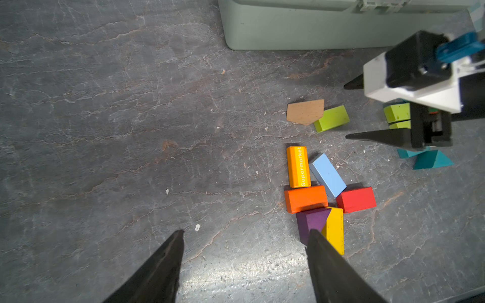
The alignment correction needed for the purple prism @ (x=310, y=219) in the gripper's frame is 3.5in right and 3.8in down.
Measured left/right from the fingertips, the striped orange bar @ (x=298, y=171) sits 3.2in right.
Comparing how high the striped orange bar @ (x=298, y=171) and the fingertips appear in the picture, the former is higher.
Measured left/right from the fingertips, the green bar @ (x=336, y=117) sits 6.1in right.
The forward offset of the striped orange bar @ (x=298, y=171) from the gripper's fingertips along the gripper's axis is 5.8in.
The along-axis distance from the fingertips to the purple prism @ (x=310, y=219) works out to 3.9in.
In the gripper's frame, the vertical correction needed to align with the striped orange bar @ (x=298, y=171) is 2.2in down.
